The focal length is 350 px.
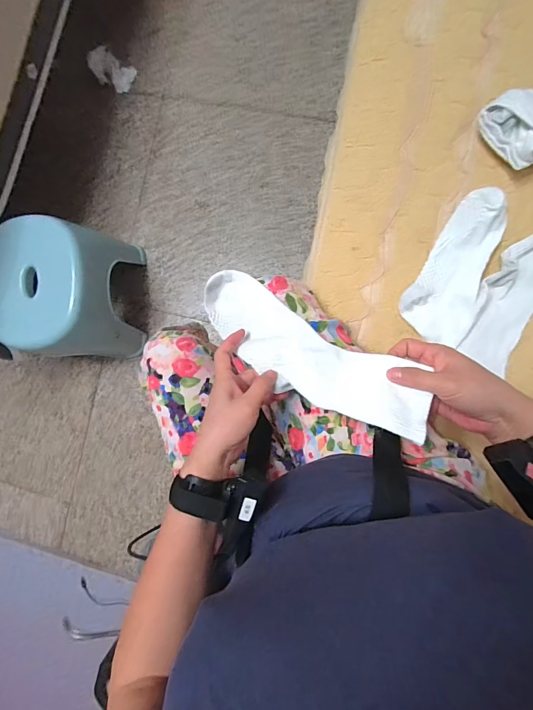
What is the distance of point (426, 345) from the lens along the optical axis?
1.221ft

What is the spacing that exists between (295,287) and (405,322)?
16.2 centimetres

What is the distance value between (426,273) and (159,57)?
3.403ft

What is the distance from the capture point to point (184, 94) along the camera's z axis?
987 millimetres

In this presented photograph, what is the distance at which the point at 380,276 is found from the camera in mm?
497

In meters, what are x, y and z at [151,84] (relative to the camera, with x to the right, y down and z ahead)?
(-0.327, -0.768, 0.998)

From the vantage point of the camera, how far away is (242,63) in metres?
0.97

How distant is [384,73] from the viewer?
51.5 cm

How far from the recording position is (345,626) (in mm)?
203

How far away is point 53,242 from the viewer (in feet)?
2.42

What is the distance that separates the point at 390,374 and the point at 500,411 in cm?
10.3

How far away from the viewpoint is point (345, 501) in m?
0.34

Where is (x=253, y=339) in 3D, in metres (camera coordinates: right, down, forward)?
(-0.016, -0.020, 0.438)

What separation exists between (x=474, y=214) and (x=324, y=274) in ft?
0.68

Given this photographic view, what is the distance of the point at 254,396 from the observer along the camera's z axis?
371 mm

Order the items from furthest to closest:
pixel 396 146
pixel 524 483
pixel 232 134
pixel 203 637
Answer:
pixel 232 134, pixel 396 146, pixel 524 483, pixel 203 637

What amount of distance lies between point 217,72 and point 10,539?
1467mm

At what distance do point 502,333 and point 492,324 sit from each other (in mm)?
19

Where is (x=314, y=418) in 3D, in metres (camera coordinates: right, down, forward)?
(0.059, 0.077, 0.430)

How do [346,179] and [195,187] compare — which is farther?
[195,187]

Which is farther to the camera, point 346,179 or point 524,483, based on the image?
point 346,179

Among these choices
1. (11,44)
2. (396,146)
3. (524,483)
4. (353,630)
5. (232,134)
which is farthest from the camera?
(232,134)

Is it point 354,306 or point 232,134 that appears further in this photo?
point 232,134
